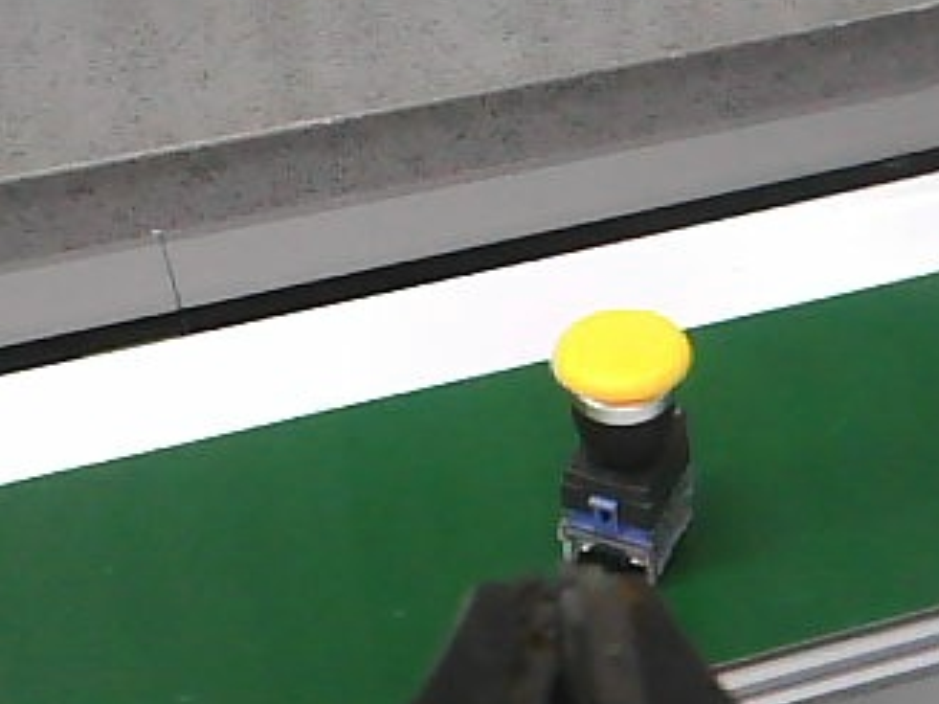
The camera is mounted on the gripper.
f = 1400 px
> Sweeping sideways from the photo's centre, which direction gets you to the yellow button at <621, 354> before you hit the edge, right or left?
right
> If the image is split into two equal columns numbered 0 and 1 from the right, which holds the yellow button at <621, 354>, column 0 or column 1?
column 0
